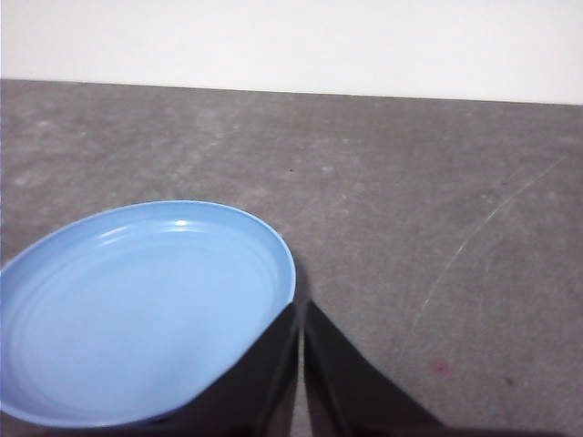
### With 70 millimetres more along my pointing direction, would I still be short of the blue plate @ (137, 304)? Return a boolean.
true

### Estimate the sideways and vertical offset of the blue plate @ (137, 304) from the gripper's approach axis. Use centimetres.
left by 11.3 centimetres, down by 8.9 centimetres

